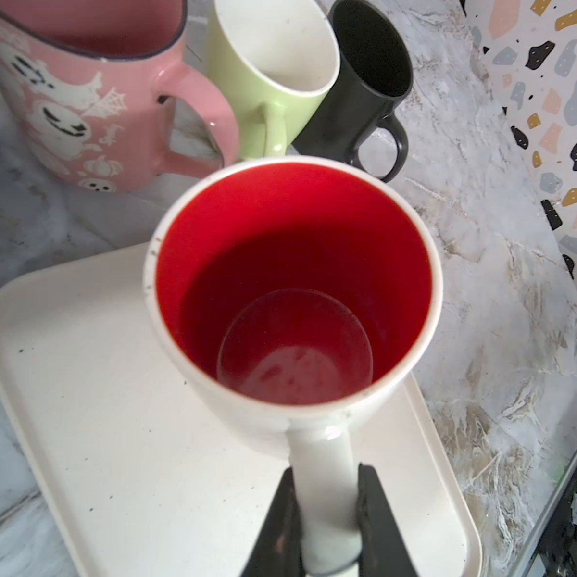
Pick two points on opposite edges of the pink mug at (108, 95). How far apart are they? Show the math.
True span ≈ 10.1 cm
Endpoints: (4, 95), (223, 95)
Span in pixels = 223 − 4 = 219 px
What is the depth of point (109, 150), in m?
0.183
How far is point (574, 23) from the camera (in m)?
0.499
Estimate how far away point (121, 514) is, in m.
0.198
